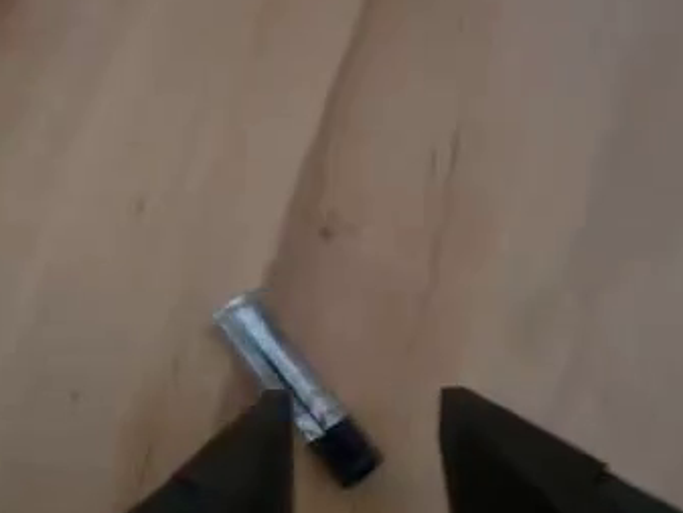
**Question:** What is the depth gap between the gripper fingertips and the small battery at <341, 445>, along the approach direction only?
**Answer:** I'd say 1.6 centimeters.

